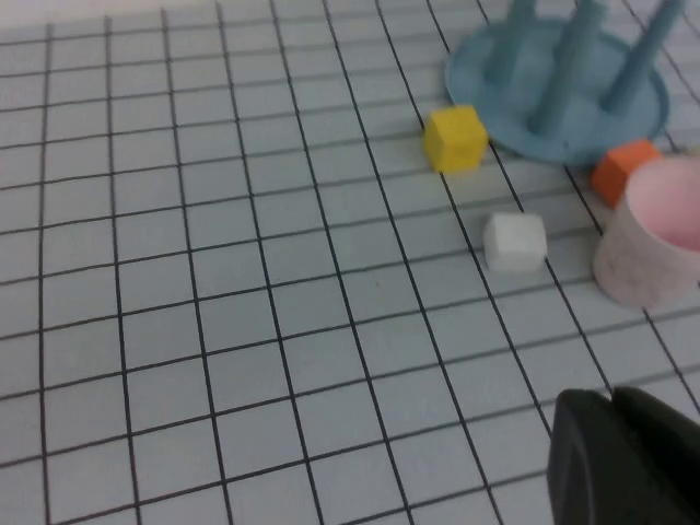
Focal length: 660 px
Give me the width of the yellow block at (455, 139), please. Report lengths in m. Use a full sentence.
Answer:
In reality, the yellow block at (455, 139) is 0.051 m wide.
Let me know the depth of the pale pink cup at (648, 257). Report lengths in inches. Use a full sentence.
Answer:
The estimated depth of the pale pink cup at (648, 257) from the camera is 16.1 in.
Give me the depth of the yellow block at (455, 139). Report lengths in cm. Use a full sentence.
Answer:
From the lens, the yellow block at (455, 139) is about 48.6 cm away.
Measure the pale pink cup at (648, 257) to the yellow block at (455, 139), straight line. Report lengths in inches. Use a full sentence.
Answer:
The actual distance between the pale pink cup at (648, 257) and the yellow block at (455, 139) is close to 6.2 in.
